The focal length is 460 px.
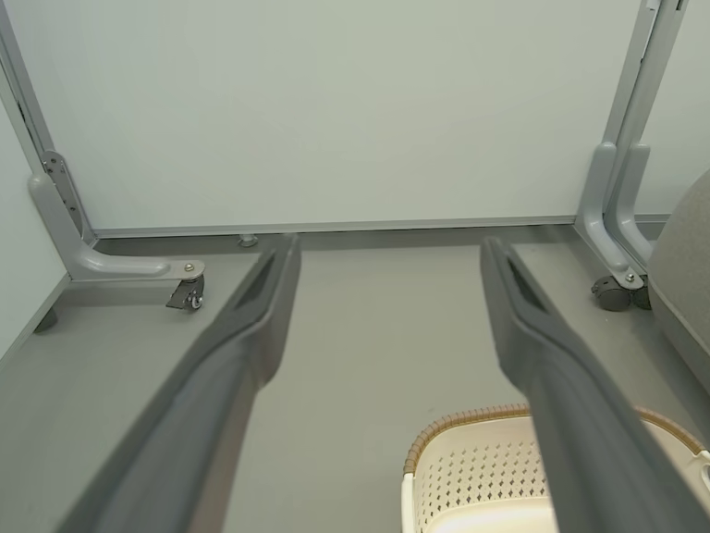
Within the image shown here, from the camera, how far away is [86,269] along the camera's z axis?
751 millimetres

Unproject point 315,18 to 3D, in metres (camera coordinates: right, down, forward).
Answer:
(-0.058, -0.371, 0.646)

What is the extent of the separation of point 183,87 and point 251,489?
1.924 feet

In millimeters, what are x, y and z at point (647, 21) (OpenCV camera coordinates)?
(473, -394, 666)

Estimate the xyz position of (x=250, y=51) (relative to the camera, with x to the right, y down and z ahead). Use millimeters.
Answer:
(-161, -331, 674)

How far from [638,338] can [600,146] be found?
344mm

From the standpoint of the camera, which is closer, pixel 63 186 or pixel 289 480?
pixel 289 480

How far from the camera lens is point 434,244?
3.120 feet

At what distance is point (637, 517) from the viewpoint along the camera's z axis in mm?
56

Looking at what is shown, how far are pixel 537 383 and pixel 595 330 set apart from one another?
2.518 feet

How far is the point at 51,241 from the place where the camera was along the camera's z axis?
715 millimetres

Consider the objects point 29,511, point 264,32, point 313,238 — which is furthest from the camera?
point 313,238

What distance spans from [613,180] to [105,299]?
3.167ft

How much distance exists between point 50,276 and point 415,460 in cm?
62.2

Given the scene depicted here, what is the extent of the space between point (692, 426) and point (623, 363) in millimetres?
121

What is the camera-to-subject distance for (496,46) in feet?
2.233

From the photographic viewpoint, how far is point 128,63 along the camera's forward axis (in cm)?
67.7

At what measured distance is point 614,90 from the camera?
2.402 feet

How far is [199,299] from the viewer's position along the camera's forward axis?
0.800m

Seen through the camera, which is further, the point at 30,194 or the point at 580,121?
the point at 580,121

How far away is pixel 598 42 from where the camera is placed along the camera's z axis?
2.233 ft

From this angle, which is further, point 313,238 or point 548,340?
point 313,238

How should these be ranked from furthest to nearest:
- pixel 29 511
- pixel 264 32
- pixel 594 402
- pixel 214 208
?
pixel 214 208, pixel 264 32, pixel 29 511, pixel 594 402
